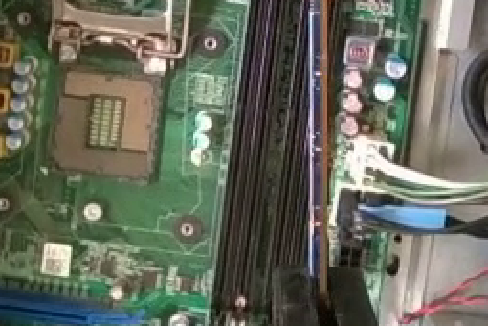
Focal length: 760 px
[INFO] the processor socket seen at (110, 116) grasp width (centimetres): 4
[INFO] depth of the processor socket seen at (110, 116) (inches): 12
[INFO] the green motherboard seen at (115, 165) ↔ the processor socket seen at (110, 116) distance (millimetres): 20
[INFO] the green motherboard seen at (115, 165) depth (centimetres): 30
